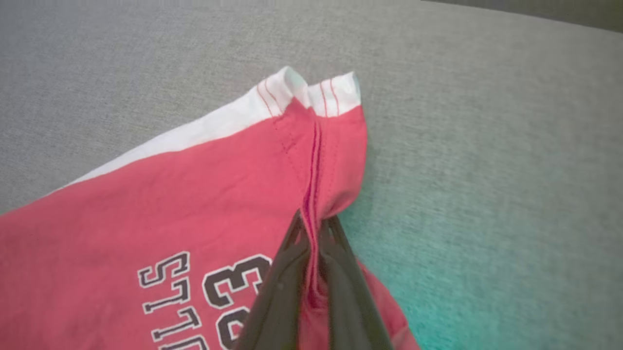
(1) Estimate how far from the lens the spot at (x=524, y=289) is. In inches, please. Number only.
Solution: 3.5
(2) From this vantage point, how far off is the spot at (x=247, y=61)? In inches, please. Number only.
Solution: 5.2
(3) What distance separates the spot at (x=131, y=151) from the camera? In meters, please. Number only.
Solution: 0.126
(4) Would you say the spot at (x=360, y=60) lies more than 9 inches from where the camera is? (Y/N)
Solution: N
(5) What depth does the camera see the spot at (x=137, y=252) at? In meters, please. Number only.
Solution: 0.109
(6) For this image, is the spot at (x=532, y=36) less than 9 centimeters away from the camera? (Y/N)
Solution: N
